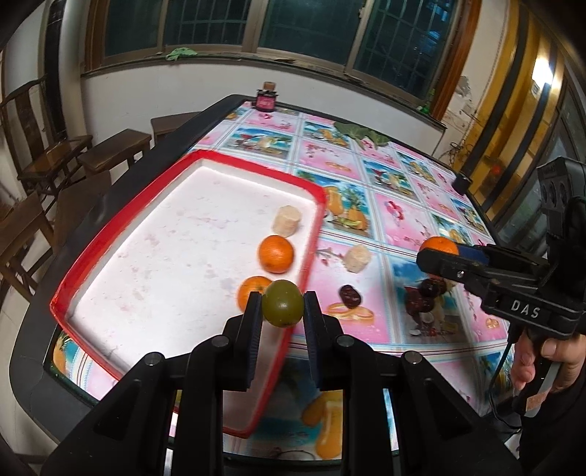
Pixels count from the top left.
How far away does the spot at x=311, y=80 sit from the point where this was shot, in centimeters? Approx. 108.0 centimeters
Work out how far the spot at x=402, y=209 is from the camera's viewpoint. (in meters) Approx. 0.371 meters
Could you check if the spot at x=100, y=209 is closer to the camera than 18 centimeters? No
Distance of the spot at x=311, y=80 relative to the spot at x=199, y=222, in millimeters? Approx. 1271 millimeters
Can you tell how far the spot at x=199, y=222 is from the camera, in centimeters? Approx. 24.9 centimeters
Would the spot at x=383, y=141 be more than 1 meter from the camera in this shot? No
